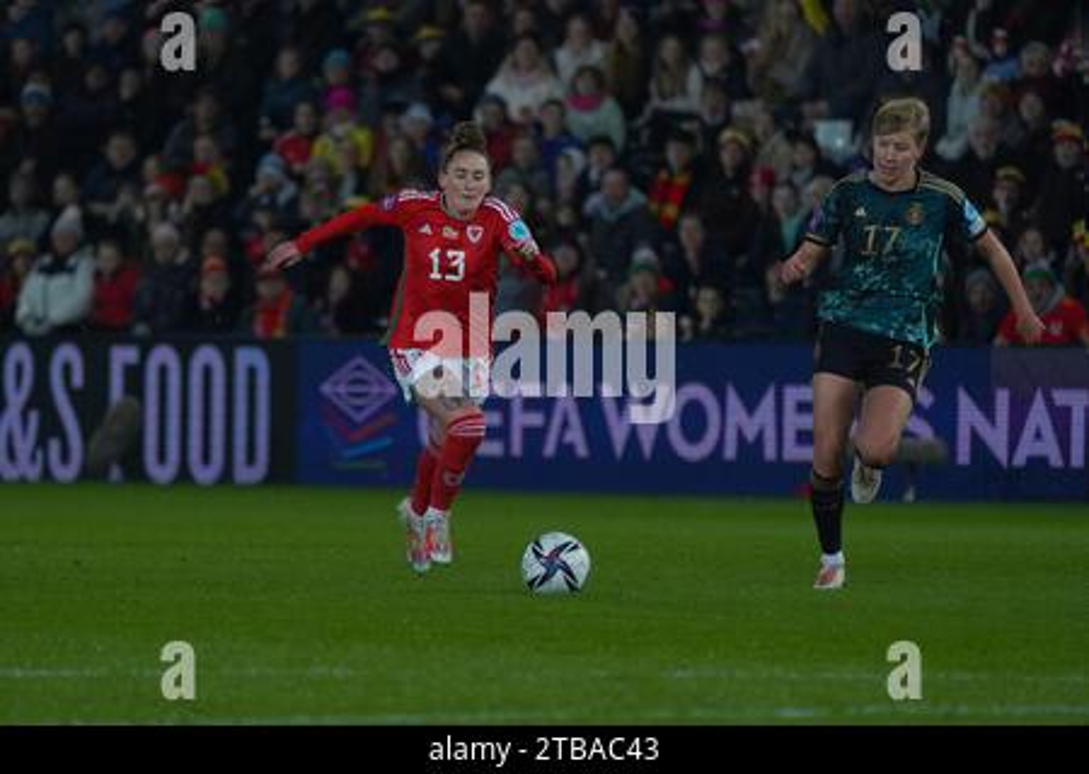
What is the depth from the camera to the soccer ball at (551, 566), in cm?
1381.2
